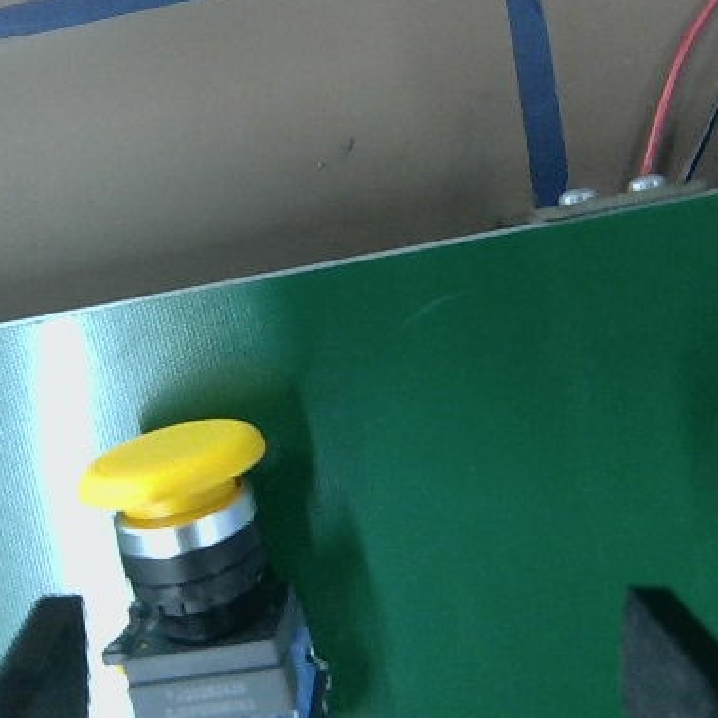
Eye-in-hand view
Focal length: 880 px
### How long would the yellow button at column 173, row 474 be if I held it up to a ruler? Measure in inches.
1.5 inches

